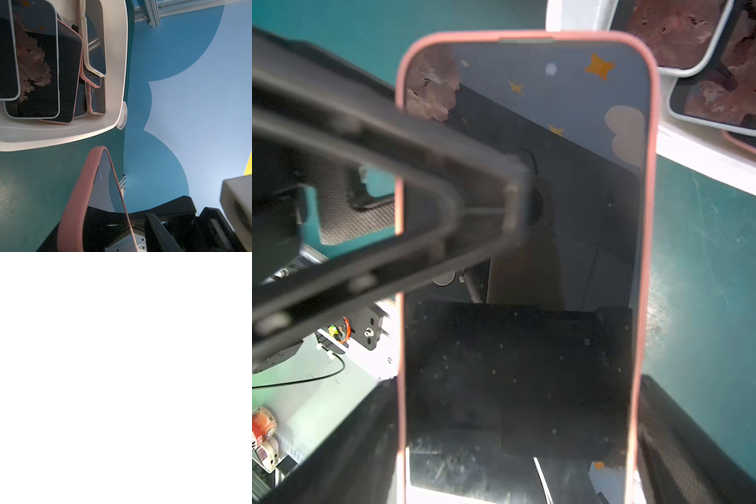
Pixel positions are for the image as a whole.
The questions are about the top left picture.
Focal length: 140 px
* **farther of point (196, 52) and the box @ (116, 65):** Point (196, 52).
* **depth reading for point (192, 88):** 62.3 centimeters.
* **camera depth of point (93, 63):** 28.5 centimeters.
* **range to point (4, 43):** 15.1 centimeters.
